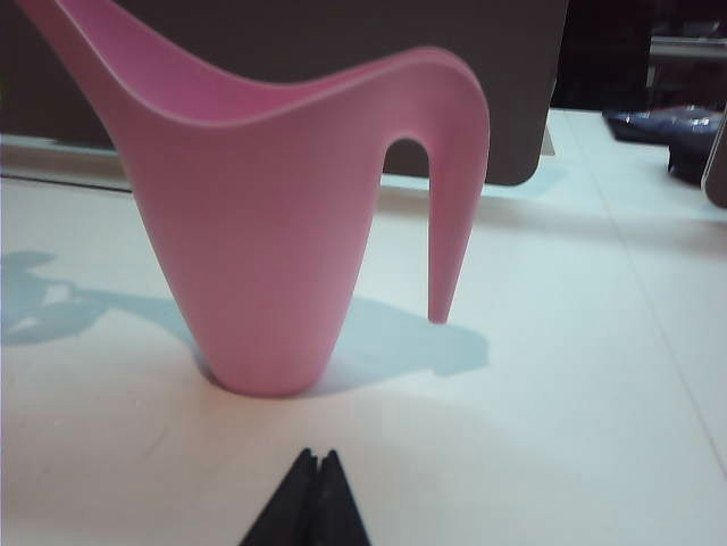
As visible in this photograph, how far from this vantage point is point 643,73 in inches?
98.31

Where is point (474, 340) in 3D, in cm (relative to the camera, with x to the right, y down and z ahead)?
(8.5, 5.6, 41.9)

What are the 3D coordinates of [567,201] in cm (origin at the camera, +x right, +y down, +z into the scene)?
(27.4, -9.6, 72.0)

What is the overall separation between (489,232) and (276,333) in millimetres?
367

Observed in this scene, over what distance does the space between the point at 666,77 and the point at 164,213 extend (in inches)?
151.73

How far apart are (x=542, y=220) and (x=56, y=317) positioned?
21.19 inches

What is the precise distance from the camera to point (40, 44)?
2.472 feet

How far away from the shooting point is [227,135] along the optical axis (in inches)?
9.76

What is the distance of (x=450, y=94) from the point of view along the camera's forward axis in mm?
263

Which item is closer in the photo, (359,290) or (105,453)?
(105,453)

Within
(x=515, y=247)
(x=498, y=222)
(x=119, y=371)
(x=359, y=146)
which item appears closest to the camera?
(x=359, y=146)

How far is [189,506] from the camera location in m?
0.28

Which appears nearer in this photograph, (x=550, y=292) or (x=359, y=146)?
(x=359, y=146)

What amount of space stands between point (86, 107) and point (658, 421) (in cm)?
84.1

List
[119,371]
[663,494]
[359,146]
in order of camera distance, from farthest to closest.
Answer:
[119,371] > [663,494] > [359,146]

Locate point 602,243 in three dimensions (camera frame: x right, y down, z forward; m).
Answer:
(0.267, -0.031, 0.596)

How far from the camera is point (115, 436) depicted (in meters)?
0.32

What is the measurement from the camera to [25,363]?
375 mm

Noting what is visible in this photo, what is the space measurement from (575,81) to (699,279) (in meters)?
2.40

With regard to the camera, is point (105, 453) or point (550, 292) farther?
point (550, 292)

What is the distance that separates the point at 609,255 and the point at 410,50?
34.0 centimetres

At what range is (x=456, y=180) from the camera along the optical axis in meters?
0.29

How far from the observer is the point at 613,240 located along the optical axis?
60.8cm
